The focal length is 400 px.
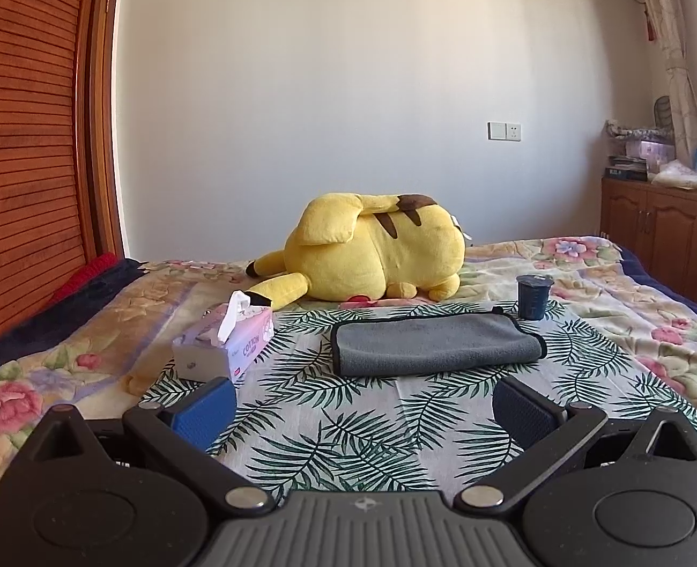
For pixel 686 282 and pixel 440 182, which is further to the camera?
pixel 440 182

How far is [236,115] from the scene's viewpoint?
162.5cm

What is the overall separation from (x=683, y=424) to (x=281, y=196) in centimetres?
176.9

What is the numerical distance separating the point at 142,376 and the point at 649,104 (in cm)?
245.2

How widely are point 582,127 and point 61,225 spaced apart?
210.9cm

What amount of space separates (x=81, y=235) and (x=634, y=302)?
1.270 m

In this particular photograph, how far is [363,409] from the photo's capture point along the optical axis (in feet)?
1.355

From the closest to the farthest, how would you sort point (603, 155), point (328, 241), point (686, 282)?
1. point (328, 241)
2. point (686, 282)
3. point (603, 155)

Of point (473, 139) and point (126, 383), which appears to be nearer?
point (126, 383)

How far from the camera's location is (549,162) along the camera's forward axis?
5.515 feet

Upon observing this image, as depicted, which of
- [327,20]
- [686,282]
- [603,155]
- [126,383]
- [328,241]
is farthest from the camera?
[603,155]

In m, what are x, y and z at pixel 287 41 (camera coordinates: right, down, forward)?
(-0.282, -1.073, 1.527)

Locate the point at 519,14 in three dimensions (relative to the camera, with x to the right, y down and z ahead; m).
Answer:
(0.799, -1.297, 1.463)

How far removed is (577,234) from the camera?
178.0 cm

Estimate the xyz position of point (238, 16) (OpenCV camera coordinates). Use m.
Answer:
(-0.519, -1.217, 1.480)

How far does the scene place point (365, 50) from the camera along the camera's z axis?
60.79 inches

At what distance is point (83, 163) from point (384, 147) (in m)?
1.242

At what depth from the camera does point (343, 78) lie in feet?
5.196

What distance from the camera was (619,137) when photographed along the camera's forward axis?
153.3 cm

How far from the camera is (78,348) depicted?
524 mm

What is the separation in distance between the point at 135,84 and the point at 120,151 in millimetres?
339

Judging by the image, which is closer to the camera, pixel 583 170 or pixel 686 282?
pixel 686 282

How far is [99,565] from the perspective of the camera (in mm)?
38
